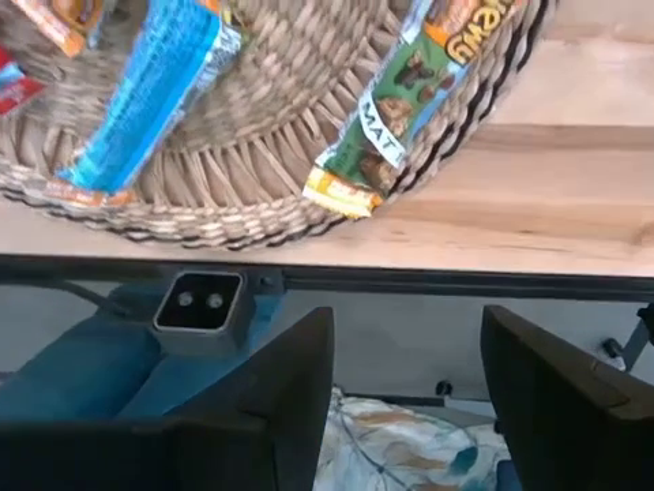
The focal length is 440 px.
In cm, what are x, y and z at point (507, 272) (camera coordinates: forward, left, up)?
(27.1, -11.5, -1.7)

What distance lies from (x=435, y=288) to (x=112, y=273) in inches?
8.68

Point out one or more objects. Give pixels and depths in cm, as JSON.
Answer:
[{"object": "green bar", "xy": [409, 101], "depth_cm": 17.8}, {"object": "blue bar", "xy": [146, 94], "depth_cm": 19.0}]

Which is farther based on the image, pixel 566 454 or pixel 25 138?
pixel 25 138

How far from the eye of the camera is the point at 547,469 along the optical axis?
7.1cm

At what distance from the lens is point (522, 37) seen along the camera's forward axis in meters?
0.179

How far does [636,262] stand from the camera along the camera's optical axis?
0.248 metres

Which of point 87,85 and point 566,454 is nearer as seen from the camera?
point 566,454

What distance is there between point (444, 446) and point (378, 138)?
168.4 cm

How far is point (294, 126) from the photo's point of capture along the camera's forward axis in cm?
22.8

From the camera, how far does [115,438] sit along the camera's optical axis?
36 millimetres

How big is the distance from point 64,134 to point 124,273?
10.3 centimetres

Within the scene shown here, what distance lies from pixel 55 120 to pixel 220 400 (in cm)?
23.8

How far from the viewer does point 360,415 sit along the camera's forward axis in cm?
166.0

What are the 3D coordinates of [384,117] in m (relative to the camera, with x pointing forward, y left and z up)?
(0.184, -0.025, 0.054)

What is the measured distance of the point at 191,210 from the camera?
26.9cm

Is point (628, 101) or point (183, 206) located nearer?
point (628, 101)

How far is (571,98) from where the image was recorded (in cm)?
19.5
